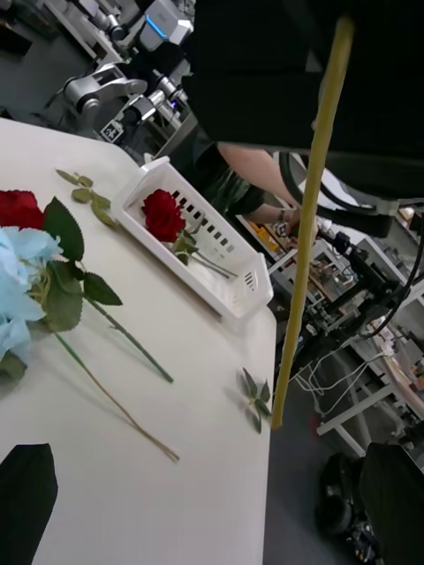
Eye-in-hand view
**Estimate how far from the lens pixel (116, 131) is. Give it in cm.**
181.6 cm, roughly.

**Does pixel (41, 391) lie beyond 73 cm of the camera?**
no

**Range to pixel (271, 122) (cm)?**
It's roughly 9.5 cm from the lens.

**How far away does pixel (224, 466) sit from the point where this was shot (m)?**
Around 0.444 m.

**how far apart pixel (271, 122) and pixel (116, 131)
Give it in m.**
About 1.947 m.

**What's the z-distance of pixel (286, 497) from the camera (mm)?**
The depth is 1823 mm.

